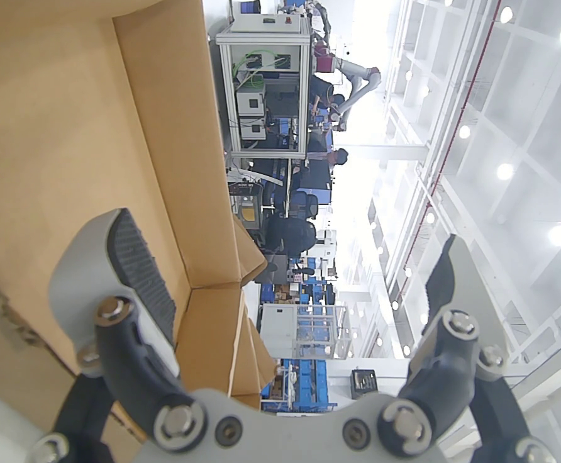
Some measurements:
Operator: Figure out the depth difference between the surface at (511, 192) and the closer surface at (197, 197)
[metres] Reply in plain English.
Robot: Something like 2.48 meters.
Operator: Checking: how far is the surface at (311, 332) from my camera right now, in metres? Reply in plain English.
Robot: Its depth is about 6.30 meters.
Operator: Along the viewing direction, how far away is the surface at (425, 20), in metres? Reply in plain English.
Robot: About 4.12 meters from the camera.
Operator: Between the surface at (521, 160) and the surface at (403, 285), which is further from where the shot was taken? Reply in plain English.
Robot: The surface at (403, 285) is the farther one.
